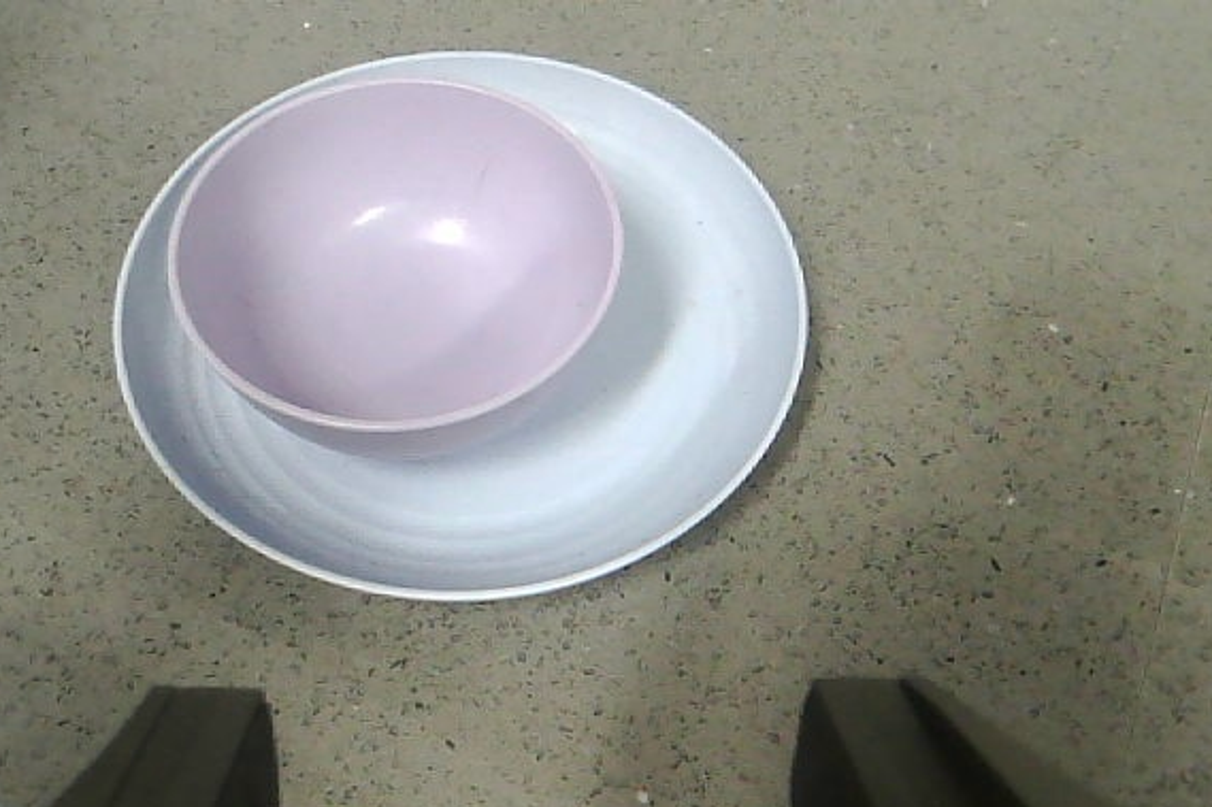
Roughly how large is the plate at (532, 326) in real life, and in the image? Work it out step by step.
Actual size: about 22.1 cm
Endpoints: (116, 326), (806, 326)
Size in the image = 806 - 116 = 690 px
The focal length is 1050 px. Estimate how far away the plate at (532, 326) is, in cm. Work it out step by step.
Distance from the camera = focal length * actual size / size in the image = 1050 * 22.1 / 690 = 33.6 cm
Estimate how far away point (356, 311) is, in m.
0.366
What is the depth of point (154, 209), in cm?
36.2
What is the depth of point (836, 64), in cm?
44.6
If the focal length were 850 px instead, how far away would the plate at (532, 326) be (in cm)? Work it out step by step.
Distance from the camera = focal length * actual size / size in the image = 850 * 22.1 / 690 = 27.2 cm
